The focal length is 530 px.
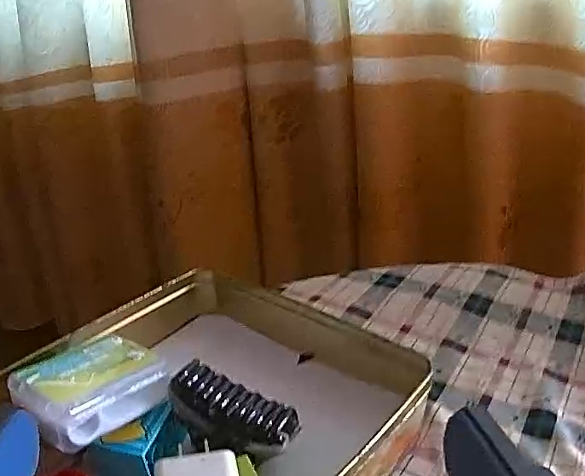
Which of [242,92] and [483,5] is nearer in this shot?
[483,5]

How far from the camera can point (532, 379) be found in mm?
332

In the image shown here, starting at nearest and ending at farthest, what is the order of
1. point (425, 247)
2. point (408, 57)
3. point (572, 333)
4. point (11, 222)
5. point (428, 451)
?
point (428, 451) < point (572, 333) < point (408, 57) < point (425, 247) < point (11, 222)

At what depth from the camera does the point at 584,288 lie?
399mm

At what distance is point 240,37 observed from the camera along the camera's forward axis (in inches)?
29.28

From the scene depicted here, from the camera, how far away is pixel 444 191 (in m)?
0.711

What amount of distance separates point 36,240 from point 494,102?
3.388 feet

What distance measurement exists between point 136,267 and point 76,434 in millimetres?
805

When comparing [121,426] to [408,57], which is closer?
[121,426]

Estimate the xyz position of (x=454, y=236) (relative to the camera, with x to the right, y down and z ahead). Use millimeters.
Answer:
(229, -3, 720)

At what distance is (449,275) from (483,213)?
25.9 cm

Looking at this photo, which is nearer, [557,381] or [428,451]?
[428,451]

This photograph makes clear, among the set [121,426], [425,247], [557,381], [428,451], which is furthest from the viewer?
[425,247]

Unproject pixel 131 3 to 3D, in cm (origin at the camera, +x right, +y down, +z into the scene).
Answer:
(-22.4, -34.2, 67.9)

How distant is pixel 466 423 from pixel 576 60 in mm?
600

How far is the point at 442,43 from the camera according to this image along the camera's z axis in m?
0.644

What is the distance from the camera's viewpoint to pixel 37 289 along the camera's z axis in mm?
1312

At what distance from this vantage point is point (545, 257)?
2.176 ft

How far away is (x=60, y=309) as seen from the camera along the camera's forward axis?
47.74 inches

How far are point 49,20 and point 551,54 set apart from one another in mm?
887

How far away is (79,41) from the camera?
2.997 ft

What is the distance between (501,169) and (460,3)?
0.218 m

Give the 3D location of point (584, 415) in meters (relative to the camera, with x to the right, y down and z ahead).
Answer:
(0.196, 0.113, 0.294)
